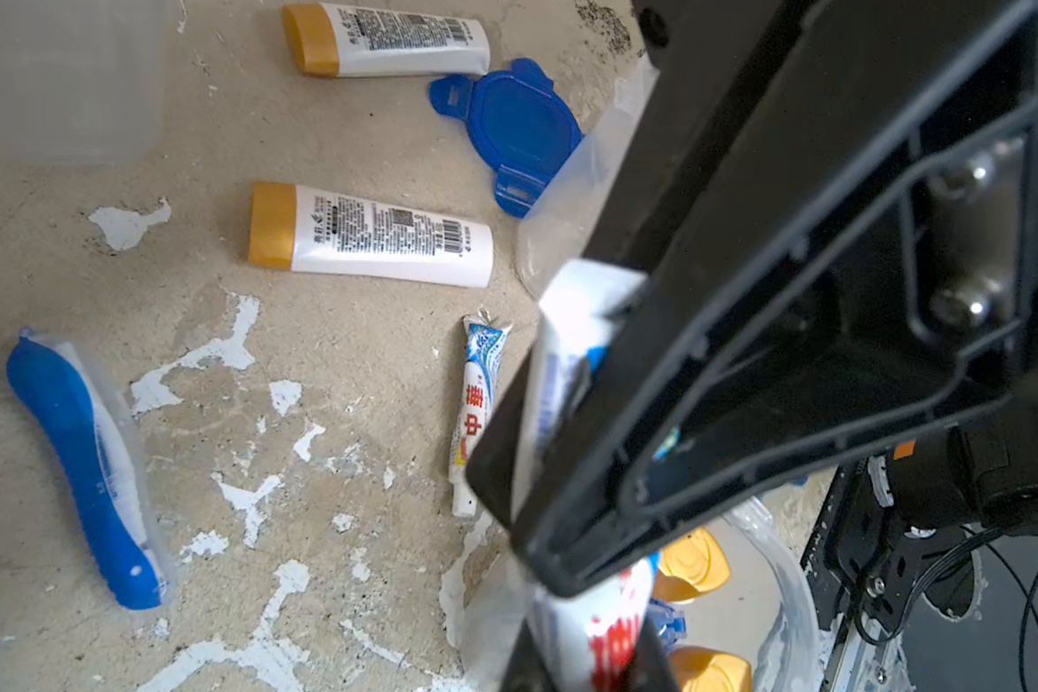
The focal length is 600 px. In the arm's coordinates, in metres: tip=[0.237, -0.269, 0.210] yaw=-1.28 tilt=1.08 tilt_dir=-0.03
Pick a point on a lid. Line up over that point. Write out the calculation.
Lid: pixel (526, 134)
Spot straight below the gripper: (335, 669)
Gap right in the image ≈ 0.061 m
Gap up in the image ≈ 0.296 m
Image right, in the arm's axes = (cos(yaw), sin(yaw)) = (cos(-1.28), sin(-1.28)) = (0.287, -0.958)
Image up, in the arm's axes = (-sin(yaw), cos(yaw)) = (0.958, 0.287)
Move = gap right × image right + gap up × image up = 0.061 × (0.287, -0.958) + 0.296 × (0.958, 0.287) = (0.301, 0.027) m
New position = tip + move = (0.237, -0.269) + (0.301, 0.027) = (0.538, -0.242) m
Length of the move = √(0.301² + 0.027²) = 0.302 m
Lined up to begin with (within 0.02 m)? 0.302 ≥ 0.02, so no
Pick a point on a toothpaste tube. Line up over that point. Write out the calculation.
Toothpaste tube: pixel (64, 390)
Spot straight below the gripper: (335, 669)
Gap right in the image ≈ -0.115 m
Gap up in the image ≈ 0.082 m
Image right, in the arm's axes = (cos(yaw), sin(yaw)) = (cos(-1.28), sin(-1.28)) = (0.287, -0.958)
Image up, in the arm's axes = (-sin(yaw), cos(yaw)) = (0.958, 0.287)
Move = gap right × image right + gap up × image up = -0.115 × (0.287, -0.958) + 0.082 × (0.958, 0.287) = (0.046, 0.134) m
New position = tip + move = (0.237, -0.269) + (0.046, 0.134) = (0.283, -0.135) m
Length of the move = √(0.046² + 0.134²) = 0.142 m
Lined up to begin with (within 0.02 m)? 0.142 ≥ 0.02, so no
